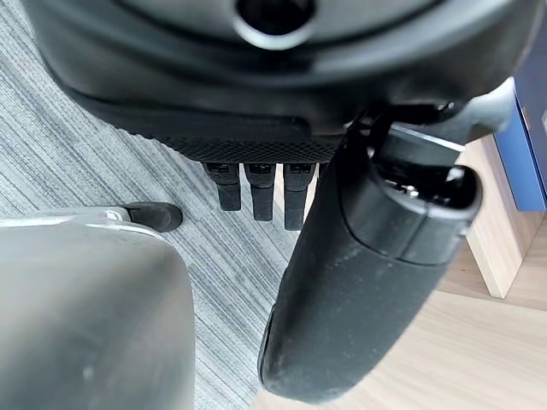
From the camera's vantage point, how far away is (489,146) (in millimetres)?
366

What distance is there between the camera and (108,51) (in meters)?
0.043

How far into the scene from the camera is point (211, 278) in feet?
2.050

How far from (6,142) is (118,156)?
0.172 meters

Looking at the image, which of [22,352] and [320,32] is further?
[22,352]

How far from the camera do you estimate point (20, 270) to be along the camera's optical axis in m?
0.114

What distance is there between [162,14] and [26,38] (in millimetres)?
686

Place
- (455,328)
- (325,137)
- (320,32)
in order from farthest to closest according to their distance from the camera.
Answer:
1. (455,328)
2. (325,137)
3. (320,32)

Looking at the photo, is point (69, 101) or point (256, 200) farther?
point (69, 101)

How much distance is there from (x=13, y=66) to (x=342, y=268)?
0.697 m

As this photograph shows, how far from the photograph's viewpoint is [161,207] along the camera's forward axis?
0.548 metres

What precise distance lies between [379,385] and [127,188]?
58.7cm

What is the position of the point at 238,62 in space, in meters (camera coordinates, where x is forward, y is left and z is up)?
(0.044, 0.008, 0.026)

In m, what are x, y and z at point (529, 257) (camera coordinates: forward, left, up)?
(0.404, -0.379, -0.065)

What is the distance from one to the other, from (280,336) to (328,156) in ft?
0.195

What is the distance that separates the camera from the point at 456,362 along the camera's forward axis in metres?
0.362

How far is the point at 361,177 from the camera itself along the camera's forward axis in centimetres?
5.3

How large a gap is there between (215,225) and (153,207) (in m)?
0.143

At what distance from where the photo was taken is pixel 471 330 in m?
0.377

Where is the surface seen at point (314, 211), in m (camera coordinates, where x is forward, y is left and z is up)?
(0.064, -0.007, 0.001)

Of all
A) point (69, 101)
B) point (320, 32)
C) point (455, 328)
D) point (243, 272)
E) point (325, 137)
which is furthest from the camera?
point (243, 272)

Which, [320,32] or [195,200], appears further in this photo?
[195,200]

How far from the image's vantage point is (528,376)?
0.303 meters
